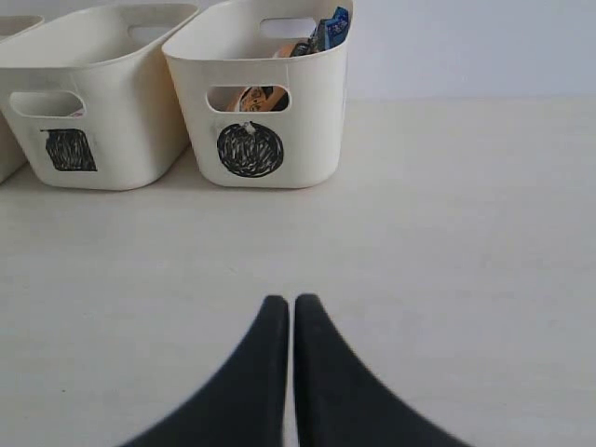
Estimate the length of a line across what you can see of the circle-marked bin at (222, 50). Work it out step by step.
Physical size ≈ 16.2 cm
Opposite edges: (178, 94), (345, 94)
Size in the image = 345 - 178 = 167 px
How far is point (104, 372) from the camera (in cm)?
31.8
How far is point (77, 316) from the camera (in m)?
0.362
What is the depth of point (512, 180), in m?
0.472
